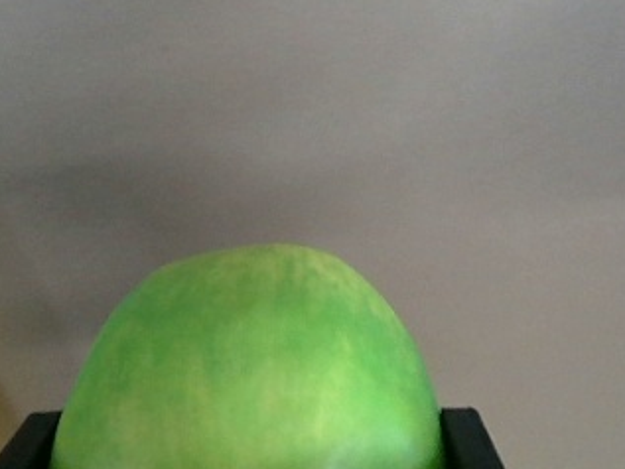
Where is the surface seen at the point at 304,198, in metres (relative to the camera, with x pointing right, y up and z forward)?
(-0.003, 0.016, 0.318)

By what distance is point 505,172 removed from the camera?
12.37 inches

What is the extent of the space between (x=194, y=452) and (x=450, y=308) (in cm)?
23.6

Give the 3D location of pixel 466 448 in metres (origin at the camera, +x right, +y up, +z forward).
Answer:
(0.027, -0.037, 0.138)

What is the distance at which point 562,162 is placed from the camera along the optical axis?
1.026 feet

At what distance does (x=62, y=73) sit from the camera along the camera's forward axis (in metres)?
0.290

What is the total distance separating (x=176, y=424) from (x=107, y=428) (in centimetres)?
1.4

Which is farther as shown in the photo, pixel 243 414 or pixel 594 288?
pixel 594 288

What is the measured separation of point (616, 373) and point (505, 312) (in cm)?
6.7

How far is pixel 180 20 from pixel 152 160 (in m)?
0.060

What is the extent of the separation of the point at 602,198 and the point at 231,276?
220mm

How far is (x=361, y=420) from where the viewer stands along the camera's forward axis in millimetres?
131

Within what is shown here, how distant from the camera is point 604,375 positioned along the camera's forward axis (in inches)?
14.49

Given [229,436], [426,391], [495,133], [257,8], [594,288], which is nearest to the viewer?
[229,436]

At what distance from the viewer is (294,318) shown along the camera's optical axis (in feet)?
0.459

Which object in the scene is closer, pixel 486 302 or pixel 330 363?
pixel 330 363

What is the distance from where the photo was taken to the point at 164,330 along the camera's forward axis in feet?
0.468

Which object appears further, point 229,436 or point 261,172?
point 261,172

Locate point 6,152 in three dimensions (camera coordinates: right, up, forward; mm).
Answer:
(-124, 33, 307)

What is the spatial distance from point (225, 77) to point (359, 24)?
0.056 metres

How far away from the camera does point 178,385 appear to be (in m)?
0.132

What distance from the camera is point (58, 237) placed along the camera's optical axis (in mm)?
327

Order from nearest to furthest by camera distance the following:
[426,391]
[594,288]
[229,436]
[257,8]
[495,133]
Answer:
[229,436] → [426,391] → [257,8] → [495,133] → [594,288]
